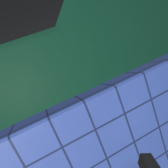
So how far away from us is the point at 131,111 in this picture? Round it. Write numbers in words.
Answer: Twelve centimetres.
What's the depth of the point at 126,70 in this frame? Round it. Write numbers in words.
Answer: One hundred fifteen centimetres.
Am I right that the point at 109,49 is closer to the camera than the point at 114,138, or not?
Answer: No.
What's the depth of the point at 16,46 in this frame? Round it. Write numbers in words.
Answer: Ninety centimetres.
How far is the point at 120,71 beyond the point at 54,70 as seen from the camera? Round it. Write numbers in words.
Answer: Sixteen centimetres.
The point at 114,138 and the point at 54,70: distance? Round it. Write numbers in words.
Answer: Ninety centimetres.
